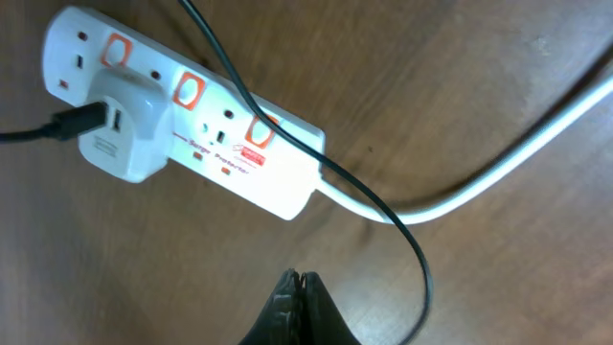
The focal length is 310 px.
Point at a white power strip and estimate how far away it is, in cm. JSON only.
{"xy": [203, 126], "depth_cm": 20.9}
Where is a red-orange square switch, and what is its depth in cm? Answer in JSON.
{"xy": [190, 87], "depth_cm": 20.1}
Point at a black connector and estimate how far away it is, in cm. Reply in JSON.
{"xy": [75, 121], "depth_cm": 16.1}
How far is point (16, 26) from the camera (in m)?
0.24
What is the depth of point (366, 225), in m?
0.24
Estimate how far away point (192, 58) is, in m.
0.22
